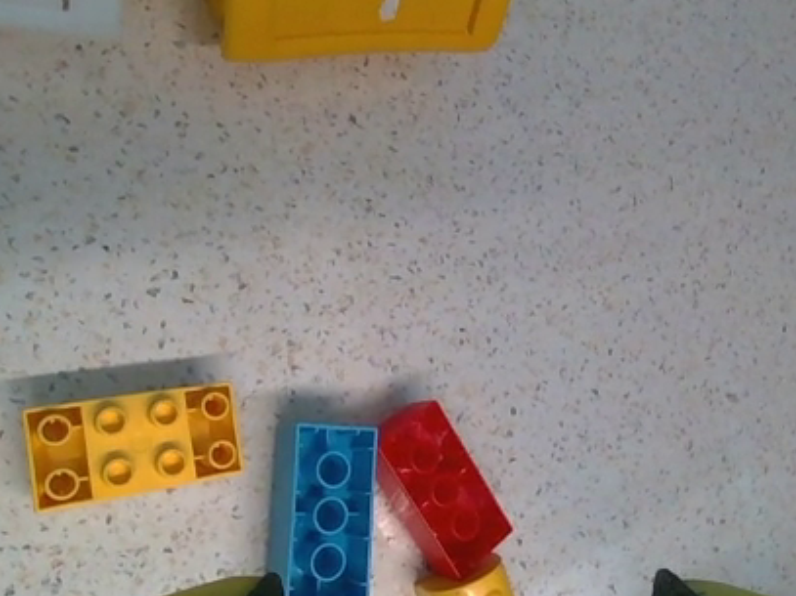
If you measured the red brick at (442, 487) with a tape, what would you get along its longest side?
Roughly 7 cm at its longest.
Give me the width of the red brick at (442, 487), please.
About 4 cm across.
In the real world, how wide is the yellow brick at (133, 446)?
Roughly 3 cm.
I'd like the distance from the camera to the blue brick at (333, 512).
27 cm or so.
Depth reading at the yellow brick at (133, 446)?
24 cm from the camera.
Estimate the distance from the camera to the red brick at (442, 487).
Estimated at 30 cm.
